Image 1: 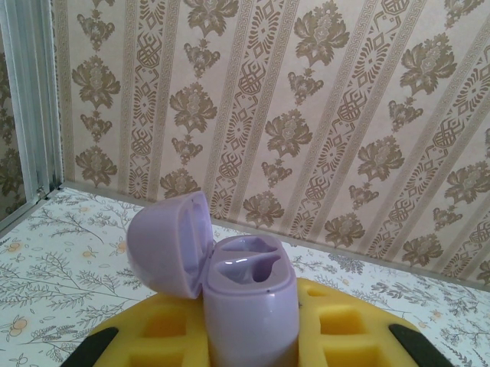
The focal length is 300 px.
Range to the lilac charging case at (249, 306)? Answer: Around 5.4 centimeters
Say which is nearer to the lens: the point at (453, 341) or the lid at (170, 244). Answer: The lid at (170, 244)
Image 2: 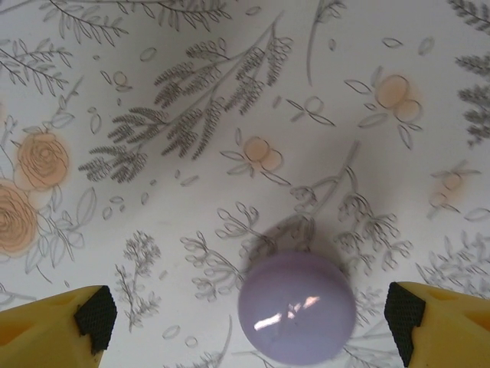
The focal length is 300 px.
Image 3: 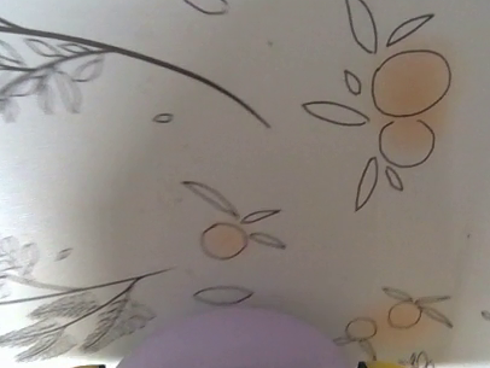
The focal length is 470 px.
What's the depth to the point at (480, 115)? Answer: Around 8.1 centimeters
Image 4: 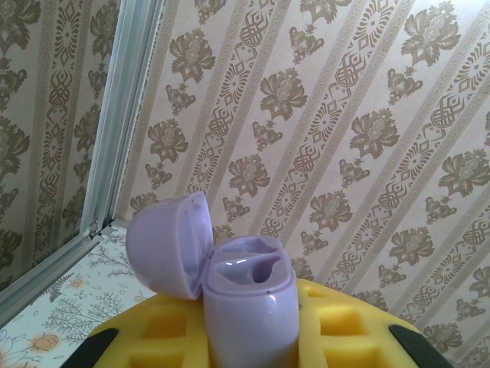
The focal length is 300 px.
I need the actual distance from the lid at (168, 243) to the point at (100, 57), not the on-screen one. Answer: Around 40.3 centimeters
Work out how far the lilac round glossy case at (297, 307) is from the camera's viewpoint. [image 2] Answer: Around 11.8 centimeters
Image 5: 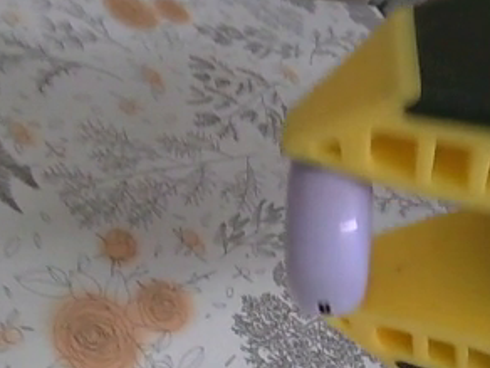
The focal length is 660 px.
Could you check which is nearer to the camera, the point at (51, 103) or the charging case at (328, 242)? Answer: The charging case at (328, 242)
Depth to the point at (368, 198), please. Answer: Around 15.2 centimeters
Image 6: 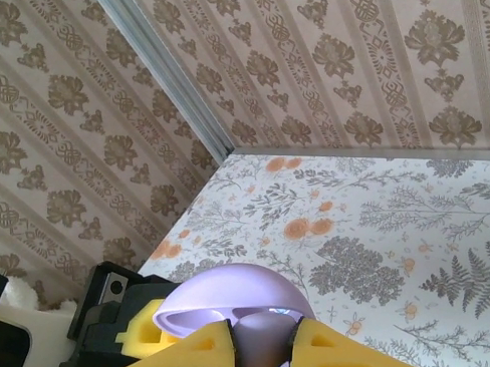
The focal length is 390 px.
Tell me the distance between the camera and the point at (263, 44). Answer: Around 62.3 centimeters
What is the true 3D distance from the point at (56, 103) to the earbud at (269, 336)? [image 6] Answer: Around 68.6 centimeters
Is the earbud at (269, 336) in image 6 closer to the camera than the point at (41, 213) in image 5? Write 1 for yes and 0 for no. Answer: 1
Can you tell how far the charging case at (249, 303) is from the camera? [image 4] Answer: Around 5.6 centimeters
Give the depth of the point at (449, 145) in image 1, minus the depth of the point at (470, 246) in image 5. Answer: 22.8 centimeters
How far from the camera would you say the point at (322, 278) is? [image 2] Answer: Around 11.9 centimeters
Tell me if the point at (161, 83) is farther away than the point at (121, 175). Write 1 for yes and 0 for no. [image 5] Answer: 1
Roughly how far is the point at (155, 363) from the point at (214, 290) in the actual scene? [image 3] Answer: Around 2.1 centimeters
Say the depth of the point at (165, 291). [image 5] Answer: Around 32.9 centimeters
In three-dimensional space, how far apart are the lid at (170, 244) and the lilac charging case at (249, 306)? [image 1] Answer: Around 1.9 centimeters
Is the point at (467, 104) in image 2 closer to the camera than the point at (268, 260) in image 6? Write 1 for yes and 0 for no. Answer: 1
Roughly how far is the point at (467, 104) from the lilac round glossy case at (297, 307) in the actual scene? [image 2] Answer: Around 10.2 centimeters
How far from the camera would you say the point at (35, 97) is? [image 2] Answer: Around 13.7 centimeters
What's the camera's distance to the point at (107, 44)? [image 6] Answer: Around 72.1 centimeters
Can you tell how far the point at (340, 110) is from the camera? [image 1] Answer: Around 41.1 centimeters
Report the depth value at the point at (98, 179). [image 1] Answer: Around 50.0 centimeters
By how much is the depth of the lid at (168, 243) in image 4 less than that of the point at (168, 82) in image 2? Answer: 6.2 centimeters
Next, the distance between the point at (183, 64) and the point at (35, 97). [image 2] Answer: Around 7.3 centimeters
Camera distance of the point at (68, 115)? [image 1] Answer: Around 44.9 centimeters
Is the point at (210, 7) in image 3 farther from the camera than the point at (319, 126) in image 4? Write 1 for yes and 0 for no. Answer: 0
